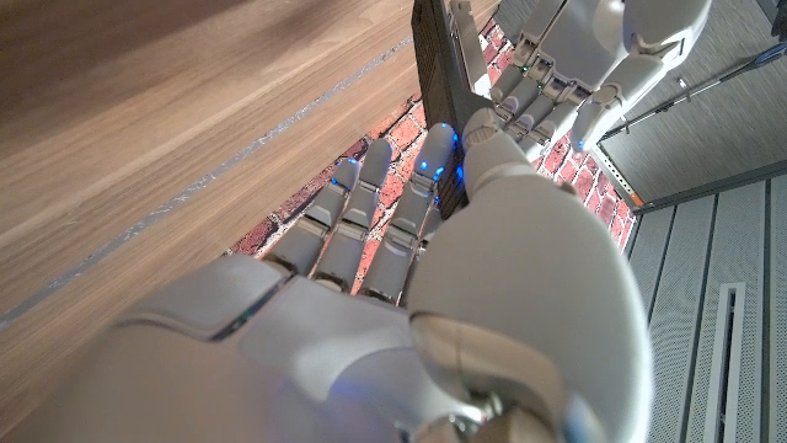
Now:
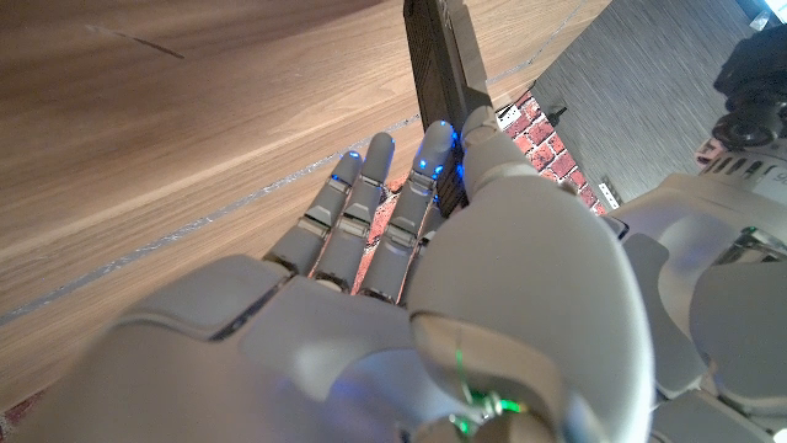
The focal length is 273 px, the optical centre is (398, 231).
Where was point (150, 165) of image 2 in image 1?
[161, 113]
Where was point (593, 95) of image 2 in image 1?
hidden
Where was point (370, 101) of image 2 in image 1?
[351, 33]
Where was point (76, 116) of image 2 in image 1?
[98, 55]
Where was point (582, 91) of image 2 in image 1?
hidden
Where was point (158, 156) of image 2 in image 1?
[167, 102]
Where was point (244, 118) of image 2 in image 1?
[240, 56]
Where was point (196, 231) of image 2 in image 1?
[201, 191]
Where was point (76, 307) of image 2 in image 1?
[102, 280]
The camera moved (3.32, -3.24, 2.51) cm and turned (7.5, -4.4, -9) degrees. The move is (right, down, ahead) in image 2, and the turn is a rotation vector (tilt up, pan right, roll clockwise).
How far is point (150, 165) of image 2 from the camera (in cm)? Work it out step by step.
Same point in image 1: (161, 113)
Lens distortion: small, but non-square pixels can throw off triangulation
Estimated depth ~ 19.2 cm
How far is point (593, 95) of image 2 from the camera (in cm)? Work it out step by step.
Same point in image 1: hidden, so can't triangulate
Estimated depth ~ 162.2 cm
